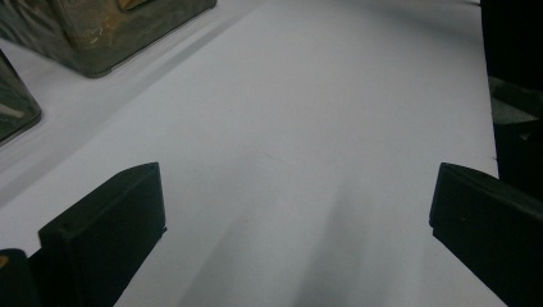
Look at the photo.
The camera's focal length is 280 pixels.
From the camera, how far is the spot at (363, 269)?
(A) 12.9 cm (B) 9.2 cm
(A) 12.9 cm

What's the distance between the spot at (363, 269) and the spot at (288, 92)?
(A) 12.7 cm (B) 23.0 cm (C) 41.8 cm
(A) 12.7 cm

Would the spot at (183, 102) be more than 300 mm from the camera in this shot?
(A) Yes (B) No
(B) No

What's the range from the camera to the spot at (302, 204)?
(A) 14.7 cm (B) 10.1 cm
(A) 14.7 cm

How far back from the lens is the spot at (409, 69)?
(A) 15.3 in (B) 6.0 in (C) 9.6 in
(C) 9.6 in

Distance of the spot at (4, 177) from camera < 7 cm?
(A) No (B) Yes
(A) No

